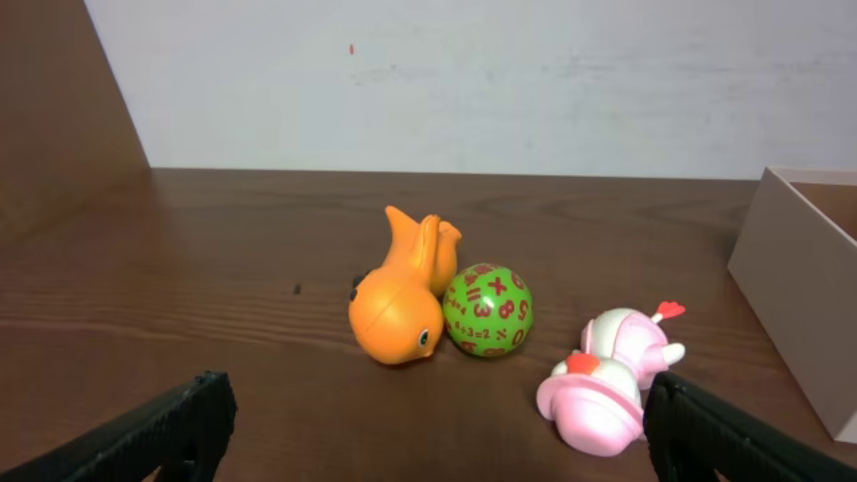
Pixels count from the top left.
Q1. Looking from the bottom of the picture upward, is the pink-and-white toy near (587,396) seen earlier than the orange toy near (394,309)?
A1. yes

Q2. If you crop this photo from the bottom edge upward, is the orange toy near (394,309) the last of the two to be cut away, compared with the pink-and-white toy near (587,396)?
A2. yes

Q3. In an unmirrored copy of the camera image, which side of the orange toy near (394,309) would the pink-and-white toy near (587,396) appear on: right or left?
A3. right

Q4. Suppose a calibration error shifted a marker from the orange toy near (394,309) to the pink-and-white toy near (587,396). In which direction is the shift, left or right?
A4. right

